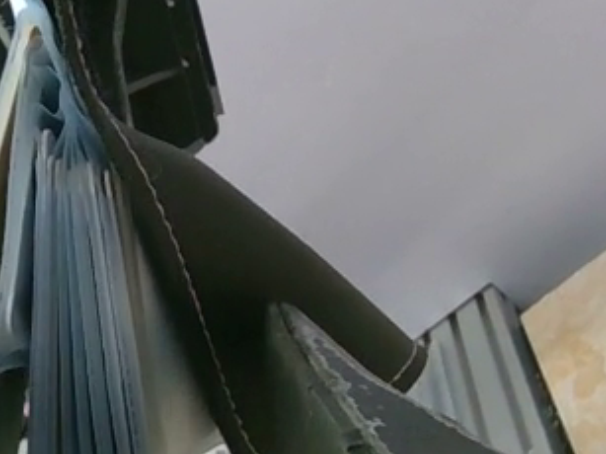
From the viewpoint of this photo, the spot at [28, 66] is 15 cm away.
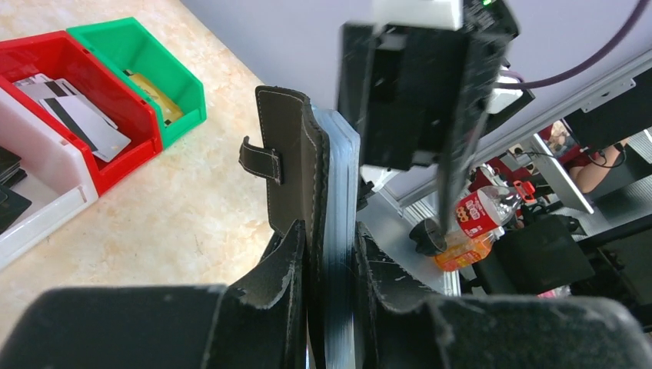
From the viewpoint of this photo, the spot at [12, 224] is 34 cm away.
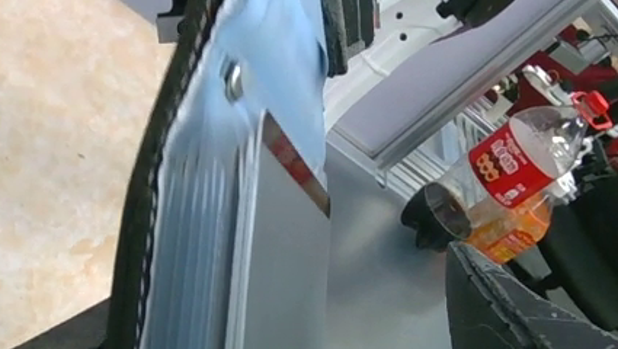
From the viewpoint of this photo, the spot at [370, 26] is 23 cm away.
